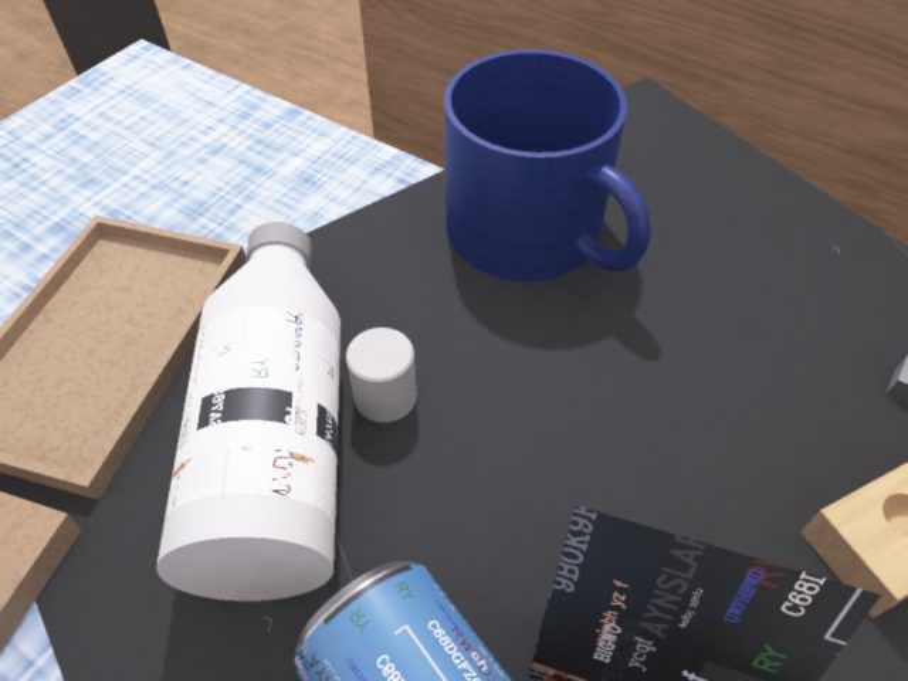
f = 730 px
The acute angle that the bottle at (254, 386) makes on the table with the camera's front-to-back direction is 4°.
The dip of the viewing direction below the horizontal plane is 52°.
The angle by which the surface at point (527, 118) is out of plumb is 0°.
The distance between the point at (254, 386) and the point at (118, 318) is 5.3 inches.
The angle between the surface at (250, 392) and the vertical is 85°.
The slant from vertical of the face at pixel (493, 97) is 0°.
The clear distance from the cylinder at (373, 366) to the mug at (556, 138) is 3.0 inches.
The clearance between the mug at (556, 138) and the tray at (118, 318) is 4.2 inches.
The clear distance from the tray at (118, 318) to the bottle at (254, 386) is 0.8 inches.
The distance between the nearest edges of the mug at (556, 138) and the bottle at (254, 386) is 2.9 inches.
